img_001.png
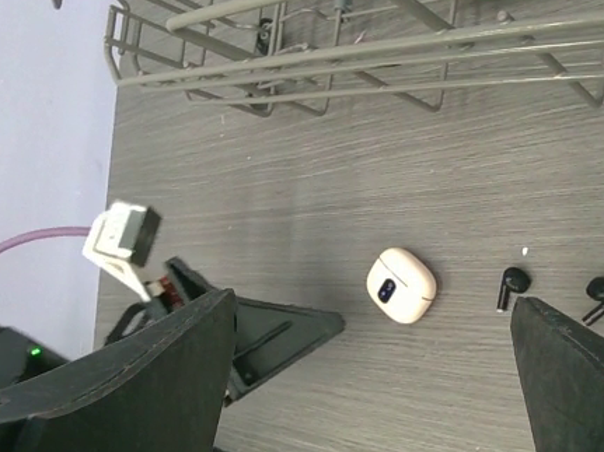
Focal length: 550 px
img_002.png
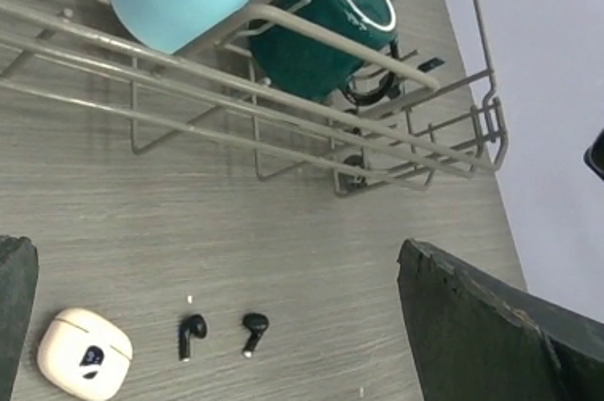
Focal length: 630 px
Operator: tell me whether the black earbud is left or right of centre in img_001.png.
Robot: right
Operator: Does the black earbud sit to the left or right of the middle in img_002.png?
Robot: left
